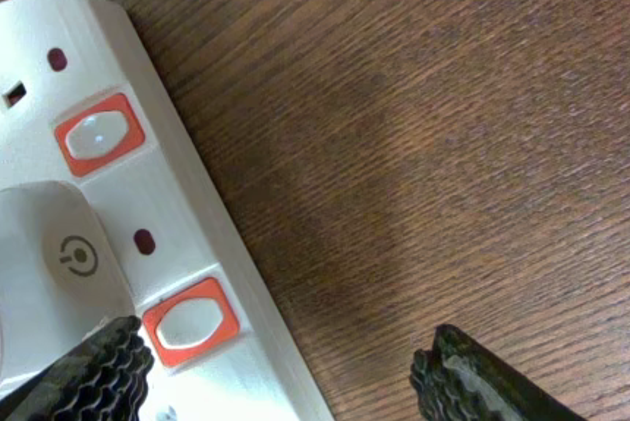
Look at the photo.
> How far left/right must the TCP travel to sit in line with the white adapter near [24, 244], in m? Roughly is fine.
0.05 left
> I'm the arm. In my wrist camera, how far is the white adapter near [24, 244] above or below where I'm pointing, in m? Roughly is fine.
0.02 up
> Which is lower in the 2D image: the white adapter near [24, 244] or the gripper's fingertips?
the gripper's fingertips
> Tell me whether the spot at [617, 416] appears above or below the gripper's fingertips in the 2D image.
below
